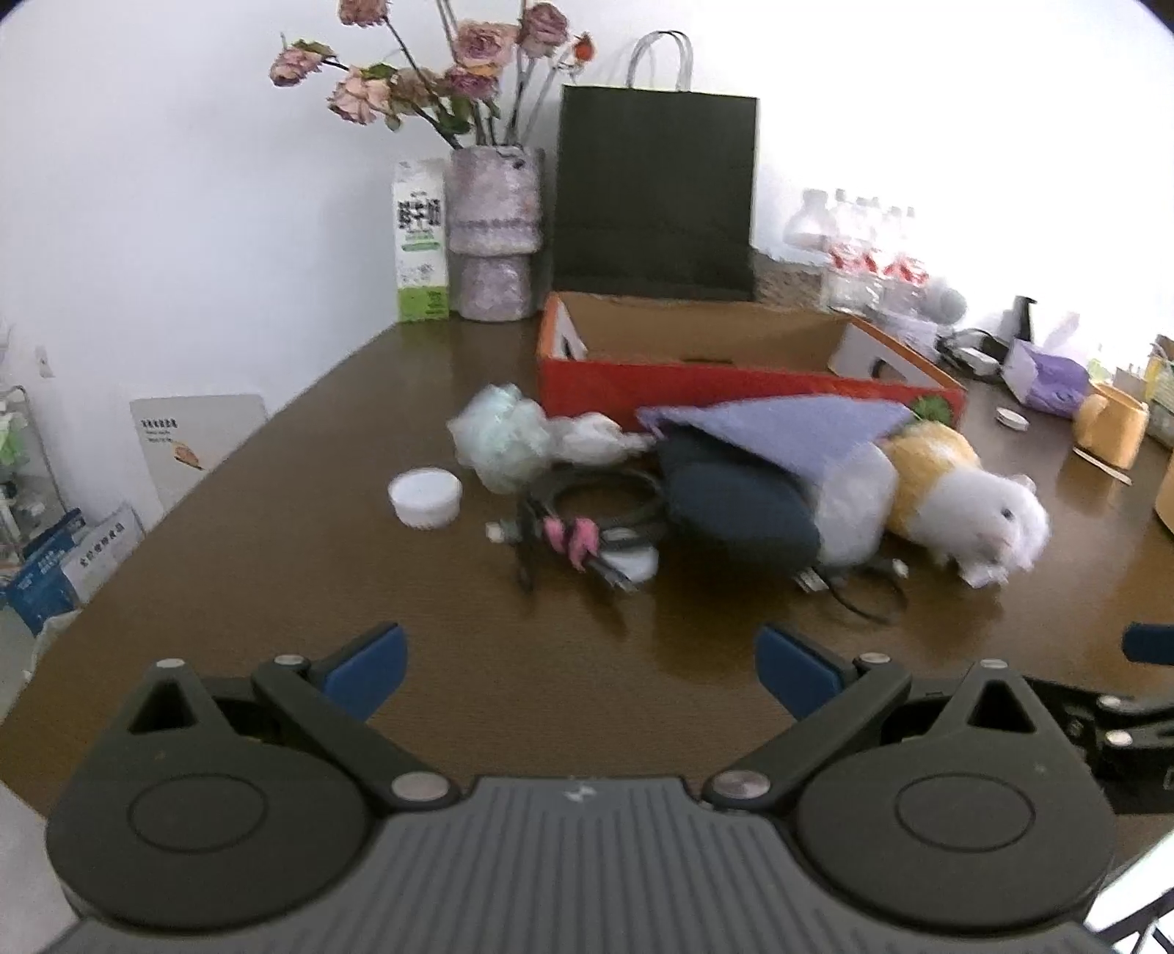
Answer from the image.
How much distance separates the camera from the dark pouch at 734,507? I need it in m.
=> 0.242
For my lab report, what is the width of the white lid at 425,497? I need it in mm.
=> 42
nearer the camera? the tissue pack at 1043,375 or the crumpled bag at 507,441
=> crumpled bag
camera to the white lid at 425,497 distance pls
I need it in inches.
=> 11.9
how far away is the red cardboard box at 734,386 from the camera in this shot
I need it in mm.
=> 346
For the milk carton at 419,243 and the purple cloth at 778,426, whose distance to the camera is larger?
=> milk carton
